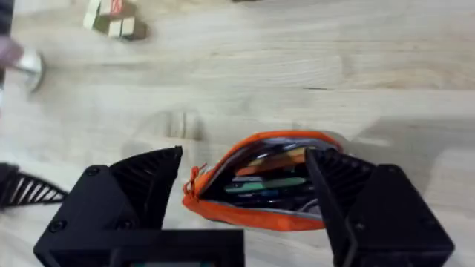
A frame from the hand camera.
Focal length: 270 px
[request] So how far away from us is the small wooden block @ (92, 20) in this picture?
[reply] 53.5 cm
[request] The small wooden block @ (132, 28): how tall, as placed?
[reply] 3.0 cm
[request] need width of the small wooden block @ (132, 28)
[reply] 4.3 cm
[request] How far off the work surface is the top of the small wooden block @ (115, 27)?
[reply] 3.0 cm
